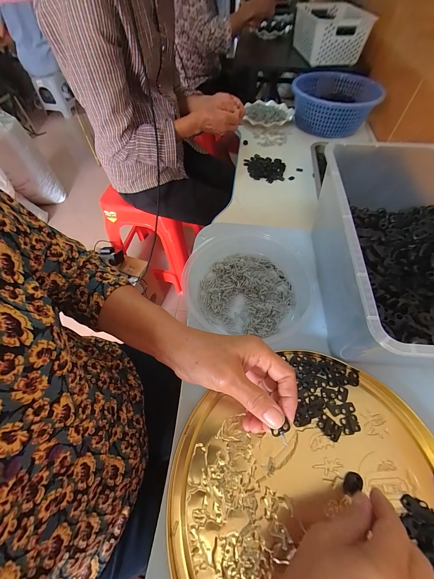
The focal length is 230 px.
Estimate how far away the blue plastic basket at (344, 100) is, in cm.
77.6
